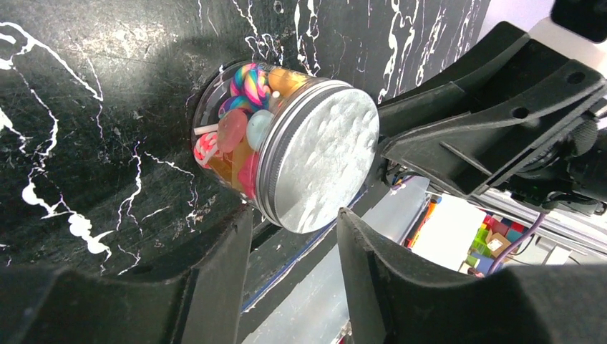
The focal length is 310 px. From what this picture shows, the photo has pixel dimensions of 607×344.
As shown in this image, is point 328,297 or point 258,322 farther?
point 328,297

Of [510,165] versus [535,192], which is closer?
[510,165]

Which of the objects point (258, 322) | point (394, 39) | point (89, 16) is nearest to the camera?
point (89, 16)

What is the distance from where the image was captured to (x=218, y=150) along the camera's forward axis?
15.6 cm

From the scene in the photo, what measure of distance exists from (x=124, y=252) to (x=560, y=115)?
0.260 meters

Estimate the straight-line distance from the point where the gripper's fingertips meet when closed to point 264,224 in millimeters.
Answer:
136

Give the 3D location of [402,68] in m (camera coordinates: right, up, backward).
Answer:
(0.124, 0.126, -0.366)

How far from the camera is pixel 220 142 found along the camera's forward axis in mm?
154

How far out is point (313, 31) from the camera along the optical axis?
21.5 cm

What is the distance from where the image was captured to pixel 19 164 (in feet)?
0.381

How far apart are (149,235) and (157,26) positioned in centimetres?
11.2

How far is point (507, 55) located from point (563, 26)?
4.0 cm

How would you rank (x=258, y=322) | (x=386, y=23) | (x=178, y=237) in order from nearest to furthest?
(x=178, y=237)
(x=386, y=23)
(x=258, y=322)

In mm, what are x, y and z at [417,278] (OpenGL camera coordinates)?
(25, -22, -65)

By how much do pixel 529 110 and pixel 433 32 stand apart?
265 mm

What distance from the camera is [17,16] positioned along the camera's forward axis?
100mm

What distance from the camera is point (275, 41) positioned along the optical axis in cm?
19.2

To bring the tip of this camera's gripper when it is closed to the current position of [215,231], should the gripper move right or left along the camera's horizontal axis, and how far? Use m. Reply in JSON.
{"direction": "left", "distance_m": 0.026}

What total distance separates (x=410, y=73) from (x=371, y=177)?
0.146 m

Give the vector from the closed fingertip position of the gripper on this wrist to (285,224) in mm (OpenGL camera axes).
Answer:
(-4, -7, -3)

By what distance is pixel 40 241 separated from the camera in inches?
5.24

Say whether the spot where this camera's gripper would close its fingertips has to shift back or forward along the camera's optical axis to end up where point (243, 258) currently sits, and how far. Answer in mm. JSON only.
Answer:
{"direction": "back", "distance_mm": 20}

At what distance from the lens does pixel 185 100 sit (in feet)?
0.524

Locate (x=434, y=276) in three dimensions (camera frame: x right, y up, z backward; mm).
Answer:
(29, -22, -66)

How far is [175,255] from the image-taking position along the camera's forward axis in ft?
0.283

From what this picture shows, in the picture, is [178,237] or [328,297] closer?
[178,237]
